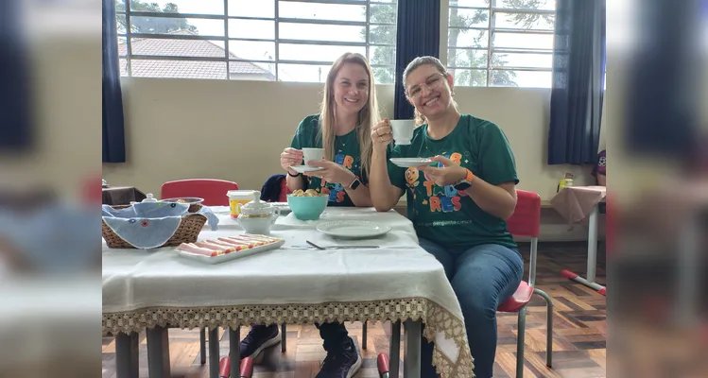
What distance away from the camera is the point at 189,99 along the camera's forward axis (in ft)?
10.9

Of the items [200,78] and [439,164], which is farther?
[200,78]

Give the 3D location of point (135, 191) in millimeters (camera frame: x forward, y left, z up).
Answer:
(2777, 1506, -16)

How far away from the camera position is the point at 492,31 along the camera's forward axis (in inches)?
147

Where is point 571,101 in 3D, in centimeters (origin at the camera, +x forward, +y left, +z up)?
(356, -192, 77)

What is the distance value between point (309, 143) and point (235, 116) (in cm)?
176

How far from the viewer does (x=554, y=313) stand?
230 centimetres

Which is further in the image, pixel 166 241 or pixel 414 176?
pixel 414 176

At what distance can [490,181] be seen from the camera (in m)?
1.39

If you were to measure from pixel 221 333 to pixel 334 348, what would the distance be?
31.5 inches

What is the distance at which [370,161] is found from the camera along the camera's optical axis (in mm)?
1730

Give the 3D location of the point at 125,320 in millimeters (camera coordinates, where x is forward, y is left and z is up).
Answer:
(706, 401, -231)

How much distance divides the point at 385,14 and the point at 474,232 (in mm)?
2740

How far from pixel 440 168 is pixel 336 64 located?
0.89 meters

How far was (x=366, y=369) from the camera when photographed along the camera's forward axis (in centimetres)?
168

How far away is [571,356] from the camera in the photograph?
5.92ft

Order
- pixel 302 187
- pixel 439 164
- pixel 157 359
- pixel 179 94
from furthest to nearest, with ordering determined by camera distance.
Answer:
pixel 179 94 > pixel 302 187 > pixel 439 164 > pixel 157 359

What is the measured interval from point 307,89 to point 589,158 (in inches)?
102

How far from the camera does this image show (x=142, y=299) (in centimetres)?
71

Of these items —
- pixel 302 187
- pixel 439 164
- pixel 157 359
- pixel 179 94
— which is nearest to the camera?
pixel 157 359

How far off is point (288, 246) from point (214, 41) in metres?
3.04

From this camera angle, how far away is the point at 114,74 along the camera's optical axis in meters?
3.07

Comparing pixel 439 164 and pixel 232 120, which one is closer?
pixel 439 164
